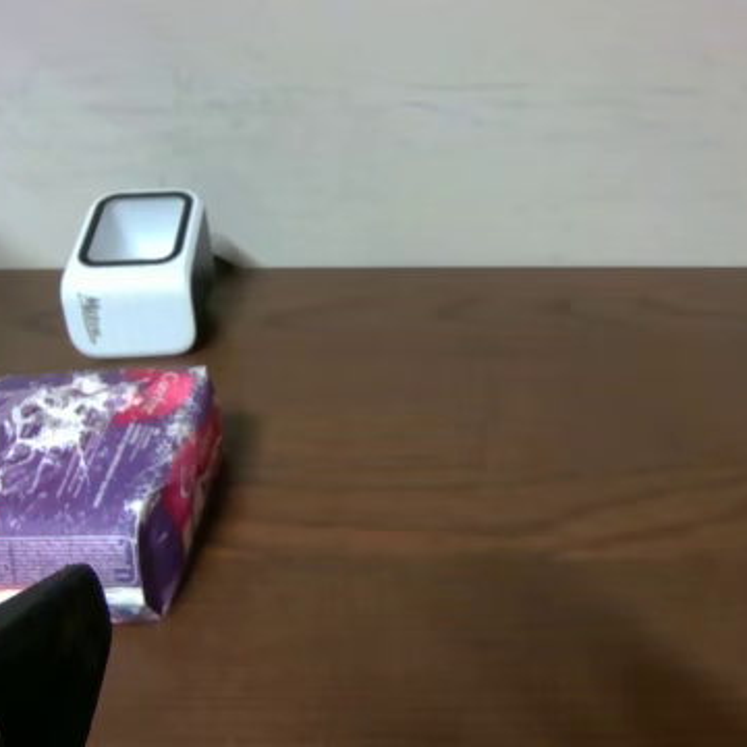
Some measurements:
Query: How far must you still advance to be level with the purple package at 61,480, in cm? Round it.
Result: 16 centimetres
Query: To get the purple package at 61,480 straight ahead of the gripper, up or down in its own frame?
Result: down
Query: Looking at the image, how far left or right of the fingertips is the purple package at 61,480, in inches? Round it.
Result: 6 inches left
